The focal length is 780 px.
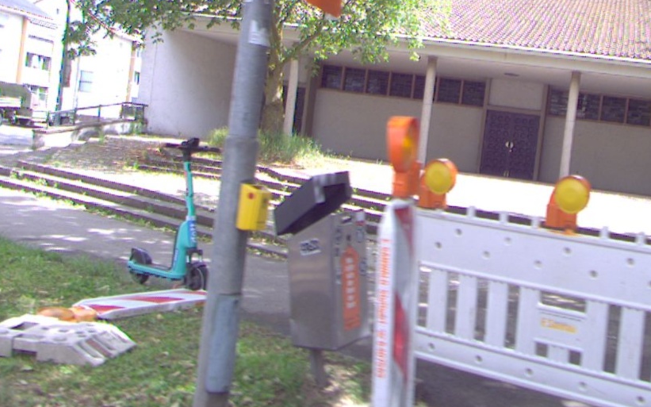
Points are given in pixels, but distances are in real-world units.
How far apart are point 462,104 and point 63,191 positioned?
19.5m

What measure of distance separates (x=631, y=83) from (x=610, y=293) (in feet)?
73.4

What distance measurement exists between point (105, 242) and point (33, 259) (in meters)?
2.07

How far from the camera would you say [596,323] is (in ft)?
22.7

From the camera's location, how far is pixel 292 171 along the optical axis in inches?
619

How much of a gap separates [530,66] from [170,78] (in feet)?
41.0

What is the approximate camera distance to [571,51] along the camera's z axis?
78.0ft

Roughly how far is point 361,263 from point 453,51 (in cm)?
2104

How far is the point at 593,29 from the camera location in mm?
27289

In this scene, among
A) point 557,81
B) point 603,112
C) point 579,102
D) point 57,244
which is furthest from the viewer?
point 603,112

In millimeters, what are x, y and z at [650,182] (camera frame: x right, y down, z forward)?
(12103, -728, 27629)

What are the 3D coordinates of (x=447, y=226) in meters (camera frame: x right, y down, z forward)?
(0.74, 0.13, 4.68)

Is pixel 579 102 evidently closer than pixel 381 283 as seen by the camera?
No

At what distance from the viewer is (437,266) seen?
470 cm

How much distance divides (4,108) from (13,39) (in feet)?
103

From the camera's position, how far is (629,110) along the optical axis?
91.4ft

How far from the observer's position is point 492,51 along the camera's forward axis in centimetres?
2381

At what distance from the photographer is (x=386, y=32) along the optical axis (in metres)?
21.0

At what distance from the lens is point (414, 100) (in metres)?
30.6

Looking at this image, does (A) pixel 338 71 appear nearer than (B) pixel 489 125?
No

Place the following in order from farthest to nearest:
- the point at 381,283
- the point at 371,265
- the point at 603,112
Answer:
the point at 603,112 > the point at 381,283 > the point at 371,265

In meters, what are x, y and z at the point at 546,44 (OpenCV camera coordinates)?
(7.24, -5.03, 24.67)

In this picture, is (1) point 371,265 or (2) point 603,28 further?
(2) point 603,28
